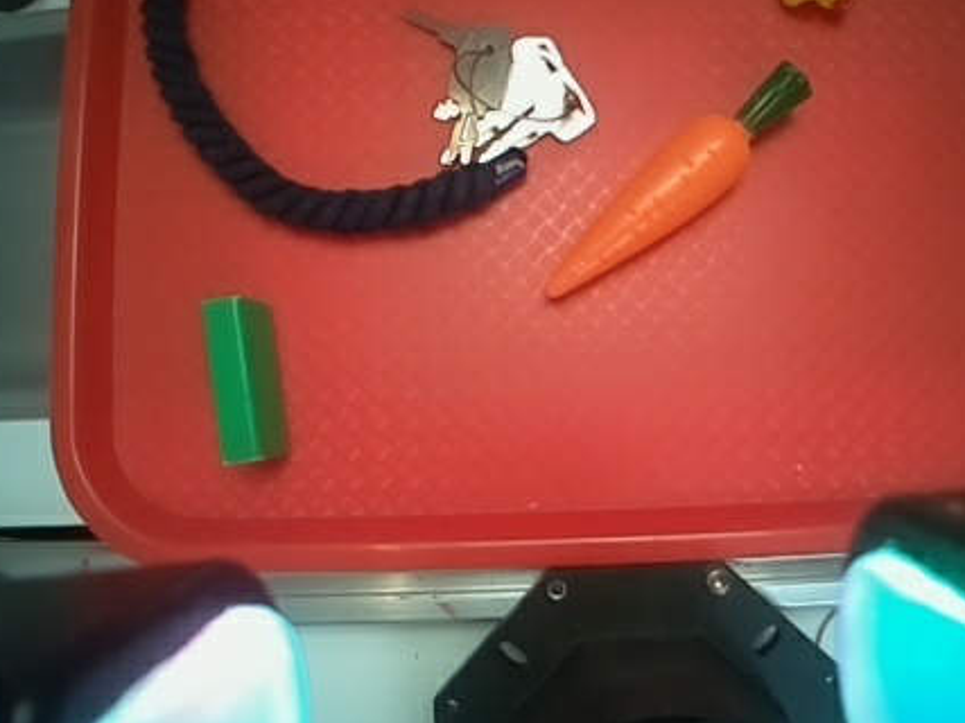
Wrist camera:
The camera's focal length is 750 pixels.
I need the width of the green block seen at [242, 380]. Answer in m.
Something like 0.024m.
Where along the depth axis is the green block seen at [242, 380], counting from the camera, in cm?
It's 26.9cm away.
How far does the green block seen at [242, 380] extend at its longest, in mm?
Maybe 61mm.
